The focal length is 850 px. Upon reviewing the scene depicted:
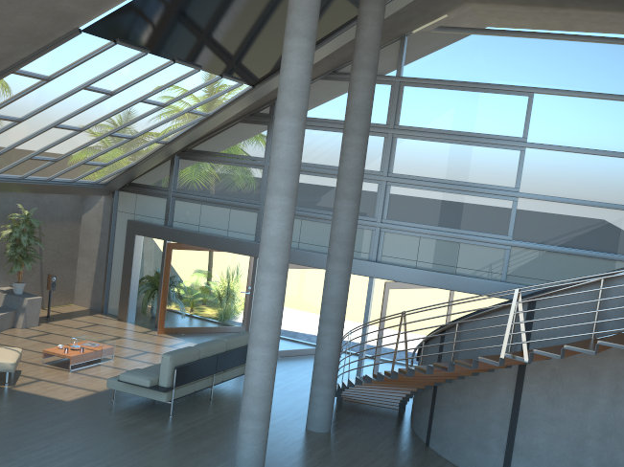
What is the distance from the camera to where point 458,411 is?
38.5ft

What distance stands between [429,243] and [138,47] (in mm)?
6592

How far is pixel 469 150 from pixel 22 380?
868 centimetres

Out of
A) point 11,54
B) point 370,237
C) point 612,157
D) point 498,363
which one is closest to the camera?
point 498,363

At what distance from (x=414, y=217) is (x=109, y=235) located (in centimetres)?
749

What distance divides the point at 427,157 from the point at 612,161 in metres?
3.26

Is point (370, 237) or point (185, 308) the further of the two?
point (185, 308)

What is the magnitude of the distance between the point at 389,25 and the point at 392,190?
9.93ft

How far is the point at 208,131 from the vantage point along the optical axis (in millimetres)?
17746

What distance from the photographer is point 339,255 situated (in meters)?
12.3

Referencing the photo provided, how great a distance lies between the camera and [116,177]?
60.6 ft

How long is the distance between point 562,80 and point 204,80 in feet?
20.5

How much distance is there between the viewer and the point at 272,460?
10976 mm

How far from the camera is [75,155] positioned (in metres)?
16.1

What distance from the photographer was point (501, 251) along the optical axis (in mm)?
15469

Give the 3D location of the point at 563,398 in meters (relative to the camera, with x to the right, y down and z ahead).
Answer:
(3.09, 2.03, 10.38)

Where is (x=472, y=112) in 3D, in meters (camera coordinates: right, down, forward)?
(2.91, -2.20, 15.58)

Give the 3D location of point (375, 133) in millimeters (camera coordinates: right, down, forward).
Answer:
(1199, -1893, 16237)

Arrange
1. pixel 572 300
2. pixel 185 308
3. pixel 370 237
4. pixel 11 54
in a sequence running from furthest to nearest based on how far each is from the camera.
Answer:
pixel 185 308, pixel 370 237, pixel 11 54, pixel 572 300

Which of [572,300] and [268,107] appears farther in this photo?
[268,107]

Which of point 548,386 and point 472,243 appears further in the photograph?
point 472,243

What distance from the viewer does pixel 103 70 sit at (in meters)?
12.6

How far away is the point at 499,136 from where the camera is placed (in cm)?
1541
